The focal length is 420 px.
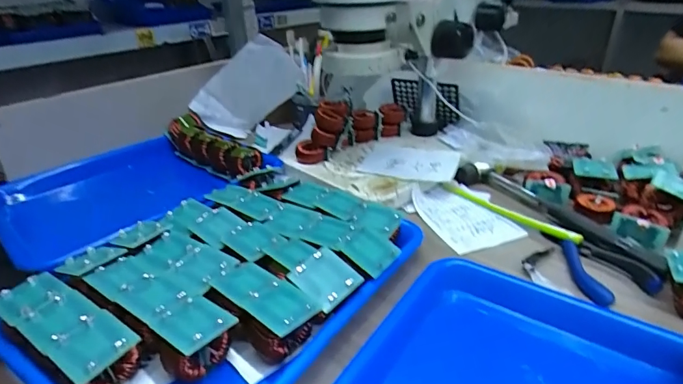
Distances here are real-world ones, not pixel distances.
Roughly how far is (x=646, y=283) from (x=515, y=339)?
0.506 ft

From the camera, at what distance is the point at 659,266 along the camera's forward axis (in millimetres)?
405

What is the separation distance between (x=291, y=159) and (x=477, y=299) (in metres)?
0.354

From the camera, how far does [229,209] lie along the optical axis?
465 mm

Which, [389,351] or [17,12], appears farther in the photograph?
[17,12]

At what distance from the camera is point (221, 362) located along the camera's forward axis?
1.087 feet

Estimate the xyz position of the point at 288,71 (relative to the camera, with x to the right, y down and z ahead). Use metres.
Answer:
(-0.097, -0.220, 0.769)

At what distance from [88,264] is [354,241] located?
0.771 feet

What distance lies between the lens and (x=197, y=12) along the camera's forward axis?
1.443 metres

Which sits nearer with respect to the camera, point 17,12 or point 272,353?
point 272,353

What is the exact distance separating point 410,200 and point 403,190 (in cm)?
1.8

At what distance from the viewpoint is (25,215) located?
23.37 inches

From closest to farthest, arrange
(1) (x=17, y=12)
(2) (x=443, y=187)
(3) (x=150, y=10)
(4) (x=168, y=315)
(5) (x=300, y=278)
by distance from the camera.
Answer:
(4) (x=168, y=315) → (5) (x=300, y=278) → (2) (x=443, y=187) → (1) (x=17, y=12) → (3) (x=150, y=10)

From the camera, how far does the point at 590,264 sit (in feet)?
1.444

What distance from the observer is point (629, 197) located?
1.724 ft

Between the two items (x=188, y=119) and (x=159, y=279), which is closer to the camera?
(x=159, y=279)

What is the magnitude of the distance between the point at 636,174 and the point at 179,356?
534mm

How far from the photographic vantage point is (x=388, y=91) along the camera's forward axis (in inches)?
31.53

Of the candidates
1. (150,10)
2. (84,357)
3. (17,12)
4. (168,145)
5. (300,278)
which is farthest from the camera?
(150,10)

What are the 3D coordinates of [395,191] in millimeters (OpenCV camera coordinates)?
(68, -1, 538)

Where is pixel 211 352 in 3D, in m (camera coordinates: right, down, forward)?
(-0.100, 0.124, 0.326)

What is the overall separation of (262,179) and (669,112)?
1.712 feet

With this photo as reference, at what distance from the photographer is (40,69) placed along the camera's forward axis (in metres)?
1.162
